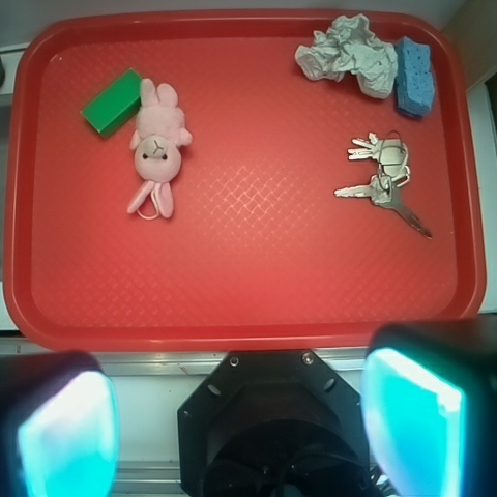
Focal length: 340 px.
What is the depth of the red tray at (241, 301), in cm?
30.6
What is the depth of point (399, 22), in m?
0.31
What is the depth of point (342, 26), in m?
0.30
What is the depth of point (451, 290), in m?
0.30
